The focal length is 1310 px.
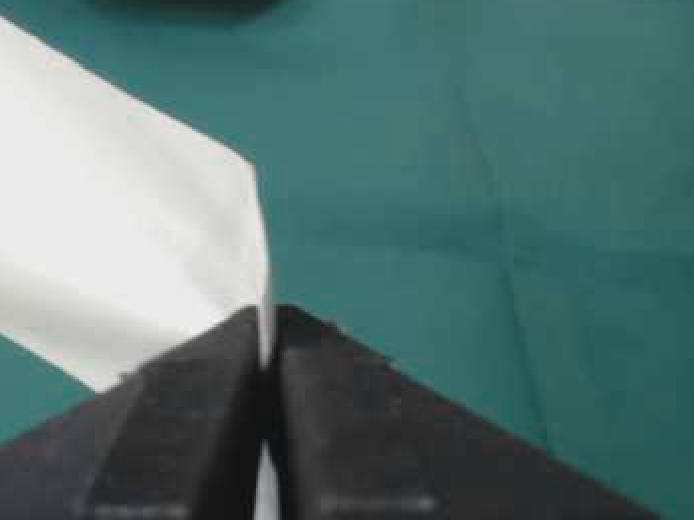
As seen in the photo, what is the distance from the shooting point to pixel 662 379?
0.34 meters

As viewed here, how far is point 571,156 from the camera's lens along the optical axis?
0.41 metres

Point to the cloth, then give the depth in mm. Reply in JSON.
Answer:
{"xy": [612, 113], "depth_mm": 435}

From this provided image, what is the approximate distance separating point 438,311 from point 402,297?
0.42 inches

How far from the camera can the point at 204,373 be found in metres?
0.13

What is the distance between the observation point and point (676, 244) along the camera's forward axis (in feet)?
1.27

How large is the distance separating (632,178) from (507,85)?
0.06 m

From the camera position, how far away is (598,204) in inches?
15.53

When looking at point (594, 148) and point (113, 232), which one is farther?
point (594, 148)

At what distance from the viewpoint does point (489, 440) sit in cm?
10.6

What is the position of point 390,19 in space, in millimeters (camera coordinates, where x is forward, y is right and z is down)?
(464, 15, -84)

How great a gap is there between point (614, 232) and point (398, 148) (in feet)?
0.23

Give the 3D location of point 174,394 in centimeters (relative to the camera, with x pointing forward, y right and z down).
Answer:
(11.8, -1.6, 1.2)

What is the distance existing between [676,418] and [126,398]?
242mm

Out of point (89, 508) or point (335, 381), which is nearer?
point (89, 508)

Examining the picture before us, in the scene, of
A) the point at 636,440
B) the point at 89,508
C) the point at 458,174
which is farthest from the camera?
the point at 458,174

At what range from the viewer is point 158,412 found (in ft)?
0.37

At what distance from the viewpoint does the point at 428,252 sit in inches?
14.46
